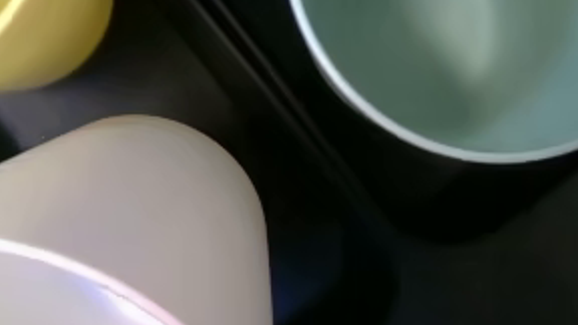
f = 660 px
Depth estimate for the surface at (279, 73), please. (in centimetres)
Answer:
19.2
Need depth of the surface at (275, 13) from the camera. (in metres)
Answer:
0.192
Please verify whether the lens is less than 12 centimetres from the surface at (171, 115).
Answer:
No.
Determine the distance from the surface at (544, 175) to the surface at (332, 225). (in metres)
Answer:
0.064
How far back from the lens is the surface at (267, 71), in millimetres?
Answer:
192
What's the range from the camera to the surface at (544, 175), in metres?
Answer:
0.195
